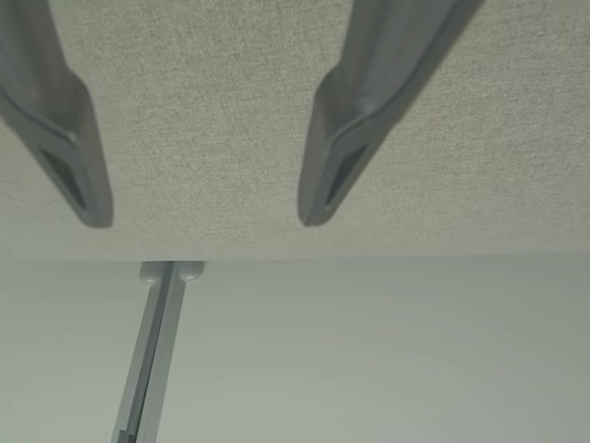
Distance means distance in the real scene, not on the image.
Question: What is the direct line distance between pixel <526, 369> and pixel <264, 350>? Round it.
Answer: Looks like 30 centimeters.

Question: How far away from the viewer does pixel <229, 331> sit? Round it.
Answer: 65 centimeters or so.

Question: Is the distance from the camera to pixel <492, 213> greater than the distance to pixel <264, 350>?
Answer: no

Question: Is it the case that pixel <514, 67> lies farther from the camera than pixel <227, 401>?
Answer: no

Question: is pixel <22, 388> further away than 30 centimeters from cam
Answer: yes

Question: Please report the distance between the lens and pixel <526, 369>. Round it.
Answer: 58 centimeters, roughly.

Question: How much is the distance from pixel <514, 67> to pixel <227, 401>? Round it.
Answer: Looks like 50 centimeters.

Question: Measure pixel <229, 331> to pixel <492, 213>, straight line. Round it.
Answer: Best guess: 42 centimeters.

